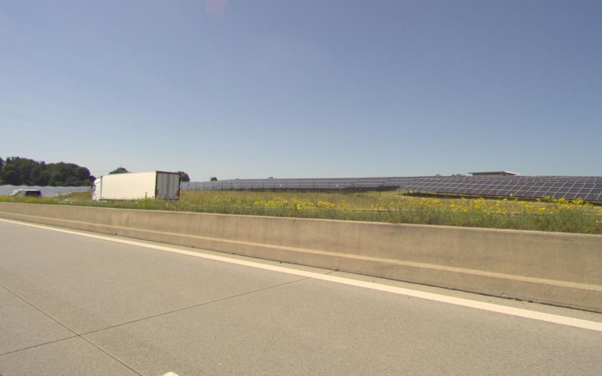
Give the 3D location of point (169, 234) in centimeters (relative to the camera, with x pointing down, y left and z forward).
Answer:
(127, 371, 1174)

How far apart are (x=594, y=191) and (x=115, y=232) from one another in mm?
49859

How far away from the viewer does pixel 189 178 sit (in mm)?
41369

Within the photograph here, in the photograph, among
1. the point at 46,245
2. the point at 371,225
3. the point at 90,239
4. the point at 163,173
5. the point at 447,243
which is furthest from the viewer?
the point at 163,173

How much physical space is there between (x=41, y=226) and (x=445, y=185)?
50.7 metres

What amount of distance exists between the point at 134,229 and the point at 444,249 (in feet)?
34.2

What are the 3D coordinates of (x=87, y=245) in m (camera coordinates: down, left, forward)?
(1.60, 6.12, 12.00)

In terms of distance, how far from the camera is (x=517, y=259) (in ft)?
17.5

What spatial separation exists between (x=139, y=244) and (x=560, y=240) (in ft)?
34.7

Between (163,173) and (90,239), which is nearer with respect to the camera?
(90,239)

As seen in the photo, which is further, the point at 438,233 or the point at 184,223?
the point at 184,223

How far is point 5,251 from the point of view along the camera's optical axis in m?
10.9

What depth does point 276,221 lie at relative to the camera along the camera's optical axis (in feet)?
28.9

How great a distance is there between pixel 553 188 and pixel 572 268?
50.9m

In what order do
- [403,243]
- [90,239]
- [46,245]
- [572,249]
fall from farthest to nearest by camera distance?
[90,239]
[46,245]
[403,243]
[572,249]

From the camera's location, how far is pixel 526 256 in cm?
530

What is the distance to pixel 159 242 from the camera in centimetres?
1203

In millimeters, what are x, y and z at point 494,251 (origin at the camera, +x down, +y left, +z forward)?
(867, -2717, 5545)

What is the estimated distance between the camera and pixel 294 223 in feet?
27.5

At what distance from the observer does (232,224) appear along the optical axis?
9.79m

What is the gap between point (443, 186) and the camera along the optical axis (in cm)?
5754

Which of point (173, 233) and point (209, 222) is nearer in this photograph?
point (209, 222)

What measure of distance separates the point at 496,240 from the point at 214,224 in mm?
6858
